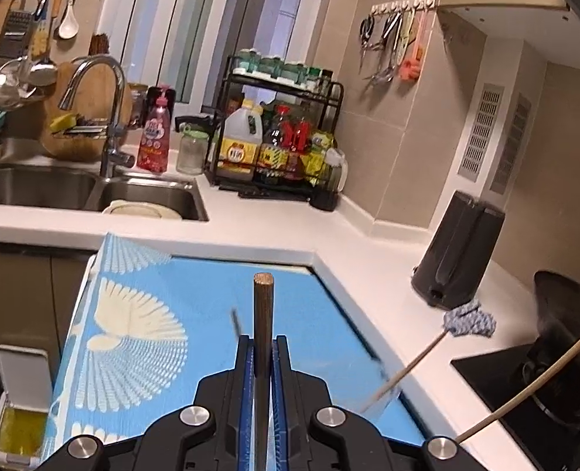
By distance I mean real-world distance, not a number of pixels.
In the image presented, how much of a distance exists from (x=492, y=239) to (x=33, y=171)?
1256 millimetres

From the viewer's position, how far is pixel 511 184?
941mm

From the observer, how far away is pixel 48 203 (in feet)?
3.081

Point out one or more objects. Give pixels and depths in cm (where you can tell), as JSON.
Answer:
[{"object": "black hob", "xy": [555, 420]}, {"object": "blue patterned mat", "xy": [145, 331], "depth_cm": 49.9}]

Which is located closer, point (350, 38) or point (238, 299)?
point (238, 299)

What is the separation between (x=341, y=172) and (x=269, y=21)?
655mm

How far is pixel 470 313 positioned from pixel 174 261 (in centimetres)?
62.5

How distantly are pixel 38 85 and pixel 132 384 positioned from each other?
985mm

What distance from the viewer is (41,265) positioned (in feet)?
2.055

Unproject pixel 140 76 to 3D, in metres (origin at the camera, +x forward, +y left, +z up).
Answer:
(1.123, 0.524, 0.580)

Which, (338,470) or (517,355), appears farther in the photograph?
(517,355)

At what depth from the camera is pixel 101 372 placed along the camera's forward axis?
0.391m

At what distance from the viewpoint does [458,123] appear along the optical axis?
95.3 cm

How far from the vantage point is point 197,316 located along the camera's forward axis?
0.570 meters

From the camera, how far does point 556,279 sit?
59.7 centimetres

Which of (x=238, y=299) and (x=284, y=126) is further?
(x=284, y=126)

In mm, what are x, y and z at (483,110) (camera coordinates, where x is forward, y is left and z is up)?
(896, -566, 368)

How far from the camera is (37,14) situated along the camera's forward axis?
0.787 metres
